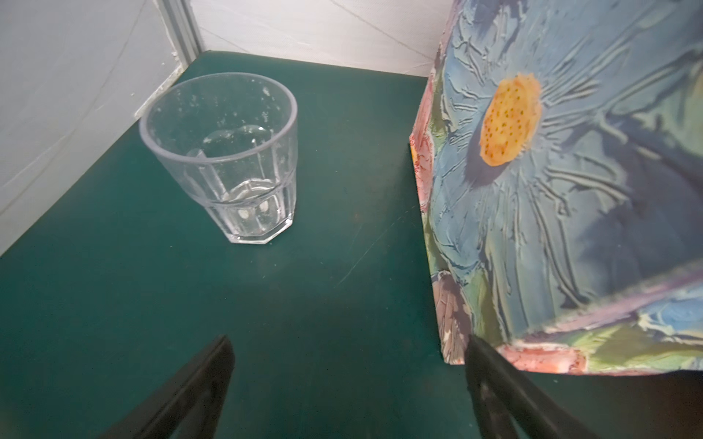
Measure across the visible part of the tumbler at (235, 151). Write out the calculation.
Real size ≈ 8.1 cm
Opposite edges: (186, 192), (296, 101)
Size in pixels = √((296 − 186)² + (192 − 101)²) = 143 px
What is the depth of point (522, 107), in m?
0.095
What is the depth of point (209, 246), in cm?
18.9
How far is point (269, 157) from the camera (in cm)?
13.8
